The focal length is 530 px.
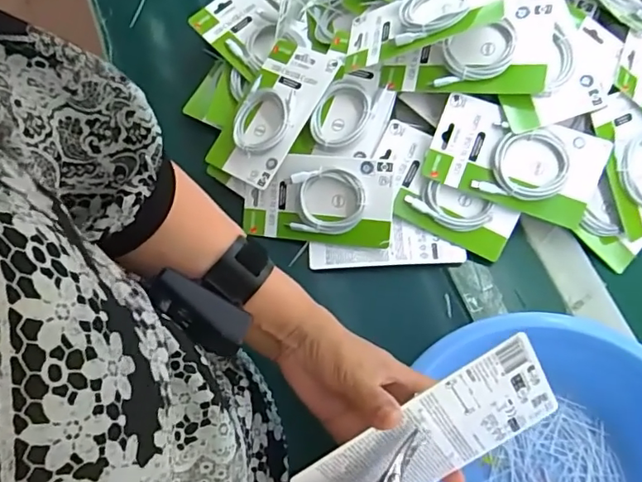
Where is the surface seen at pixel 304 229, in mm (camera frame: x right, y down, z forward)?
(-19, -13, 626)

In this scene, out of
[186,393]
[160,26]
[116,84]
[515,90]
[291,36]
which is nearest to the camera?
[186,393]

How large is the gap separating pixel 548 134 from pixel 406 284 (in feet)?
0.753

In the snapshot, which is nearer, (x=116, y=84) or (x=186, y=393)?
(x=186, y=393)

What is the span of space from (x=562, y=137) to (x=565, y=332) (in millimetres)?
224

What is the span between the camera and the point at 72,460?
0.177m

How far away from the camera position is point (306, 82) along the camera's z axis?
641mm

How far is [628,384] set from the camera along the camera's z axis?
0.516 meters

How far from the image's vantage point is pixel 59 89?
31.0 centimetres

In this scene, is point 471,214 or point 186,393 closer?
point 186,393

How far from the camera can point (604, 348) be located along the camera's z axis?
0.477 meters

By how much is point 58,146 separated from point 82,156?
1.9 cm

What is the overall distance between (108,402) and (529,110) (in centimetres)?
54.0

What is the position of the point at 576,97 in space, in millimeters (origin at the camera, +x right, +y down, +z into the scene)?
(277, -156, 572)

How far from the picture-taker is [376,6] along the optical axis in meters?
0.655

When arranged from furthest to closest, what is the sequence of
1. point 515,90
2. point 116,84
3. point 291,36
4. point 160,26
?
1. point 160,26
2. point 291,36
3. point 515,90
4. point 116,84

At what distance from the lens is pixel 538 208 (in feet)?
1.942

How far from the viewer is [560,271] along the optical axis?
618 millimetres

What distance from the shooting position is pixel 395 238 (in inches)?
24.66

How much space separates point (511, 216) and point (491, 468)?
27.5 cm

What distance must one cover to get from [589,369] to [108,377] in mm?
460

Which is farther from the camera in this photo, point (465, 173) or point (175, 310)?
point (465, 173)

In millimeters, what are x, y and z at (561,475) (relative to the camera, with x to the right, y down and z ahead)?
(245, 239, 538)
